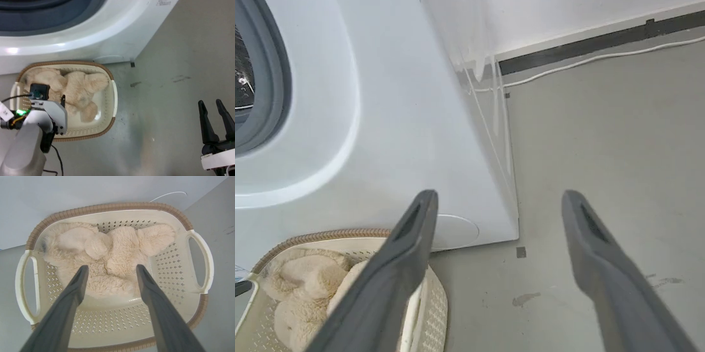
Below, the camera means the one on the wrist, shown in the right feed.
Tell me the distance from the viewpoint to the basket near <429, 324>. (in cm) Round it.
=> 41 centimetres
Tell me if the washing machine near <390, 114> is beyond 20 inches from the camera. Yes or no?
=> No
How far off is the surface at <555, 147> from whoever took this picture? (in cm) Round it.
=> 69 centimetres
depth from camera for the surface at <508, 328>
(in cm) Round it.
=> 49 centimetres
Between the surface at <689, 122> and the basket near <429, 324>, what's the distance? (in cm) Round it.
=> 63 centimetres
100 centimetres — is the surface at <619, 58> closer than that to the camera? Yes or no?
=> Yes
